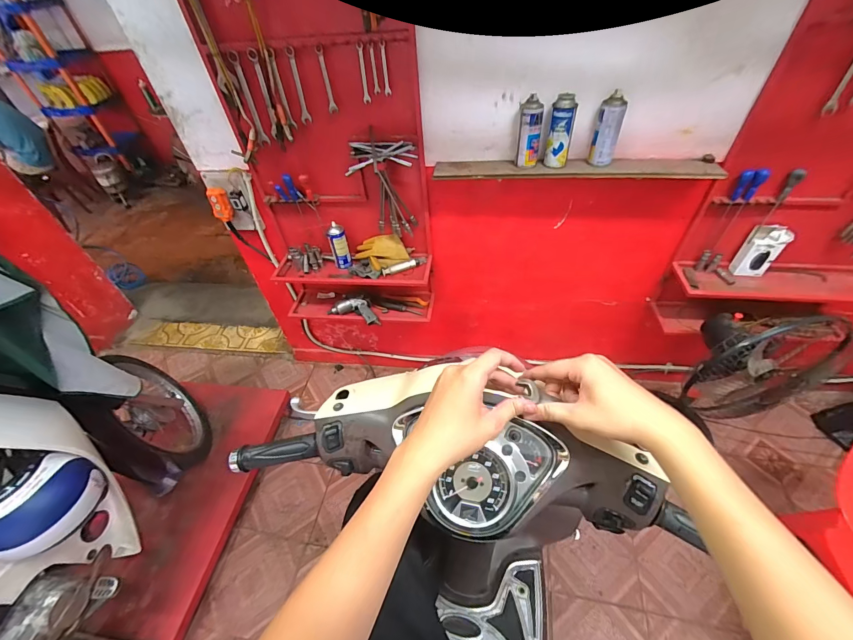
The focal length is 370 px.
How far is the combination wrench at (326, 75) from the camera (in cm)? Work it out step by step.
Edges: (317, 45), (334, 113)
Physical span parallel to the image plane ≈ 18.9 cm
Apparent span = √((334 - 317)² + (113 - 45)²) = 70 px
Distance from the camera = focal length × physical span / apparent span = 370 × 18.9 / 70 = 99.9 cm
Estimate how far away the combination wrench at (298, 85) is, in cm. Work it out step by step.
Edges: (287, 46), (307, 123)
Physical span parallel to the image plane ≈ 21.9 cm
Apparent span = √((307 - 287)² + (123 - 46)²) = 80 px
Distance from the camera = focal length × physical span / apparent span = 370 × 21.9 / 80 = 101.3 cm
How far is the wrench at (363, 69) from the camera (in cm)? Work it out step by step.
Edges: (358, 42), (367, 104)
Physical span parallel to the image plane ≈ 16.5 cm
Apparent span = √((367 - 358)² + (104 - 42)²) = 63 px
Distance from the camera = focal length × physical span / apparent span = 370 × 16.5 / 63 = 96.9 cm
